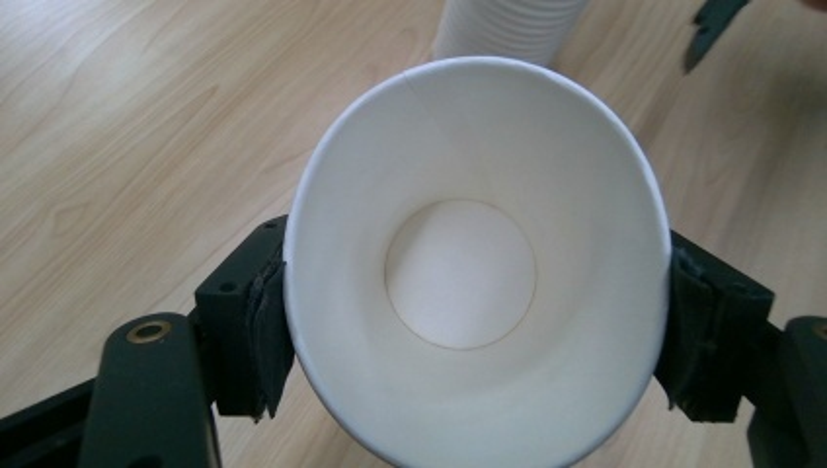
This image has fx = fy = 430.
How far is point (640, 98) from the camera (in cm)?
29.8
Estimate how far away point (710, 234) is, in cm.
26.6
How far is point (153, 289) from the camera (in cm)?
20.1
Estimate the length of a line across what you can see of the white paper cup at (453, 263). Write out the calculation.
Actual size ≈ 7.2 cm
Opposite edges: (287, 263), (668, 263)
Size in the image = 668 − 287 = 381 px
